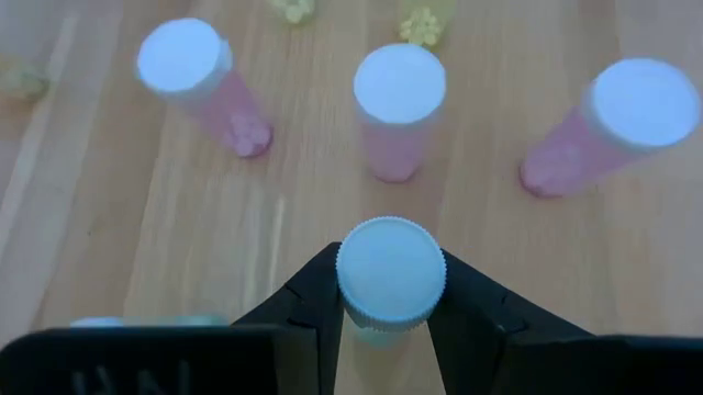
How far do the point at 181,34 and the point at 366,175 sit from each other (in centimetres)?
8.7

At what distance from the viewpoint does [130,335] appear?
3.5cm

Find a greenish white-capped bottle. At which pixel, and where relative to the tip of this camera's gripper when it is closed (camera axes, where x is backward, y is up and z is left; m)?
(391, 272), offset (0.023, 0.001, 0.001)

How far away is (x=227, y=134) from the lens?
0.479 ft

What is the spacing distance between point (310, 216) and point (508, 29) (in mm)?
131

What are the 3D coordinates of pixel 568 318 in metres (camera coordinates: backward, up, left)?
(-0.138, -0.046, -0.083)

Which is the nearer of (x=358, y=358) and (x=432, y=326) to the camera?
(x=432, y=326)

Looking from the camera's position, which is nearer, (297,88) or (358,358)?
(358,358)

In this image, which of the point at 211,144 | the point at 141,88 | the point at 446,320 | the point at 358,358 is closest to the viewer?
the point at 446,320

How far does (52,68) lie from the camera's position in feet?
0.798

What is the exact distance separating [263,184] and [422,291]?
0.333 feet

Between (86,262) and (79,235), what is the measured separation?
0.059 ft

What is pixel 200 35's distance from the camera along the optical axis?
0.111m

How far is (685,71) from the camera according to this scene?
0.207 m

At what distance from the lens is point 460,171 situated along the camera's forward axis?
0.156 metres

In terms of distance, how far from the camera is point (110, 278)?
0.203 m

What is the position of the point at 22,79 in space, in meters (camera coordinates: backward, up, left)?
(-0.228, 0.078, 0.215)

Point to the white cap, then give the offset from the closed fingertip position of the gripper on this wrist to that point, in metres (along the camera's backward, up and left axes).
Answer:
(380, 324), offset (0.024, -0.011, 0.004)

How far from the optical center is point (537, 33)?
0.170 m
